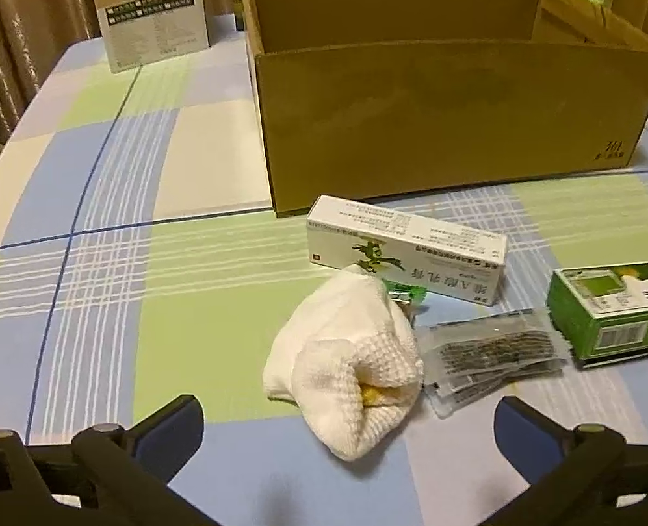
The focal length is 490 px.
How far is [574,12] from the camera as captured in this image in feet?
1.313

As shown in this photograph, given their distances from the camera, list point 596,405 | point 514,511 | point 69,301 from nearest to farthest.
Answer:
point 514,511 → point 596,405 → point 69,301

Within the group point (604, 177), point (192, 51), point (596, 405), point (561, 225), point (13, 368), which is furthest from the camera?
point (192, 51)

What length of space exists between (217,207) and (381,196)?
0.128m

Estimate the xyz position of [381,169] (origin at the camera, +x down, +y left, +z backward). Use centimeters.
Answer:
(-6.8, -4.1, -34.5)

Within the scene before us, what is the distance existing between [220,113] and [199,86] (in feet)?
0.231

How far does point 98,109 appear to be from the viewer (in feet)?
1.596

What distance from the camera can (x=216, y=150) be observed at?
1.375ft

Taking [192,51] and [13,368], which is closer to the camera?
[13,368]

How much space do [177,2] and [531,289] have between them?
507mm

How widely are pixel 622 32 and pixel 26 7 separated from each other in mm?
1580

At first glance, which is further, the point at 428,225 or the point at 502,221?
the point at 502,221

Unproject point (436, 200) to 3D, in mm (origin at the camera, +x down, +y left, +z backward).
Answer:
(-49, -87, -369)

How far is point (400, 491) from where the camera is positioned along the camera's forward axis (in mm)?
220

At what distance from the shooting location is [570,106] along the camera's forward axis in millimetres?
327

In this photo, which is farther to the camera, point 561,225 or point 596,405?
point 561,225

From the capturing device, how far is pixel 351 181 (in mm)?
348

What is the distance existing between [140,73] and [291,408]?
0.474 metres

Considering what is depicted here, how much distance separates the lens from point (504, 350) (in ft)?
0.805

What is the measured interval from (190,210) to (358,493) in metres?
0.246

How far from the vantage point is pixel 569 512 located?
0.204 ft

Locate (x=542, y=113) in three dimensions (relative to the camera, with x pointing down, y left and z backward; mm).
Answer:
(-115, -163, -328)

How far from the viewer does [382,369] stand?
0.215 m
